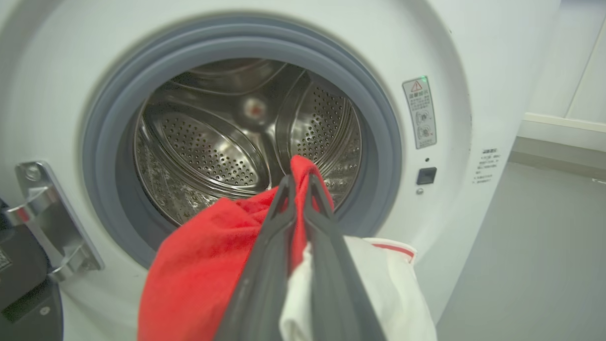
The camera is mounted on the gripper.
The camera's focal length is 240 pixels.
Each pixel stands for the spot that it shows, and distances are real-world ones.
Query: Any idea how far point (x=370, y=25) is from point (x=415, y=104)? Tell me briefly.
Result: That's roughly 3.7 inches.
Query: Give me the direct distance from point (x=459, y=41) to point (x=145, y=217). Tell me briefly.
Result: It's about 15.6 inches.
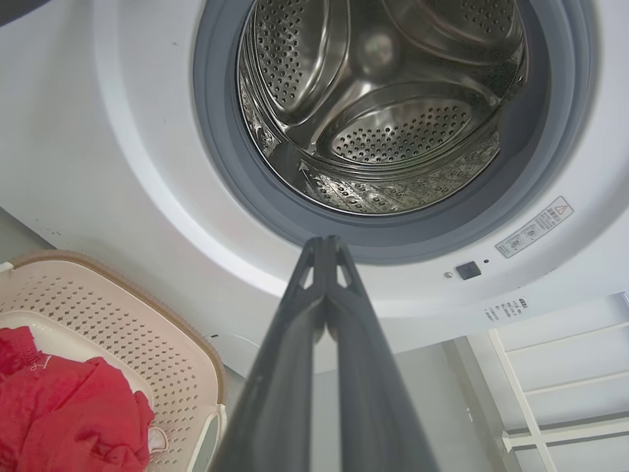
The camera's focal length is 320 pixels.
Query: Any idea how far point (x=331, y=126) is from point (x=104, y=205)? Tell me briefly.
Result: That's roughly 18.2 inches.
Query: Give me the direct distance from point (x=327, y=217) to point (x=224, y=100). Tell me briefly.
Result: It's about 7.5 inches.
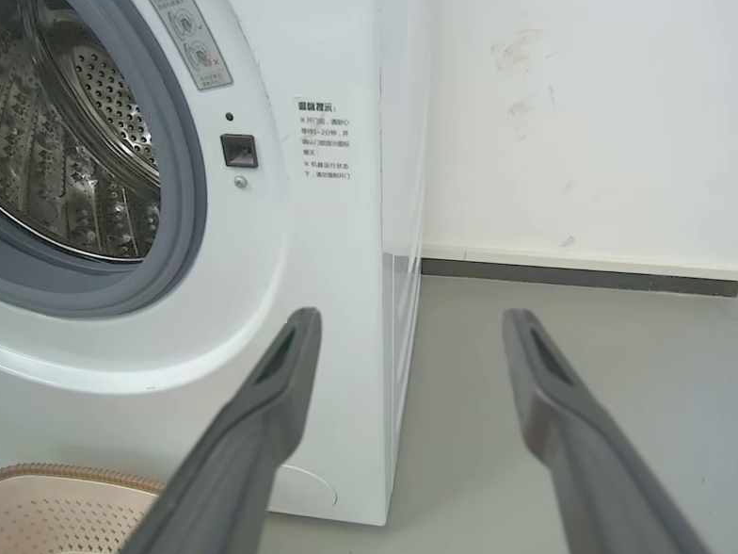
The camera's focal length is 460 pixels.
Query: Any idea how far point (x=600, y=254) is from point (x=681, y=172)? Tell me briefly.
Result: That's roughly 8.4 inches.
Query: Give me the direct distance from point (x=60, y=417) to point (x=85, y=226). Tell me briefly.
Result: It's about 11.4 inches.
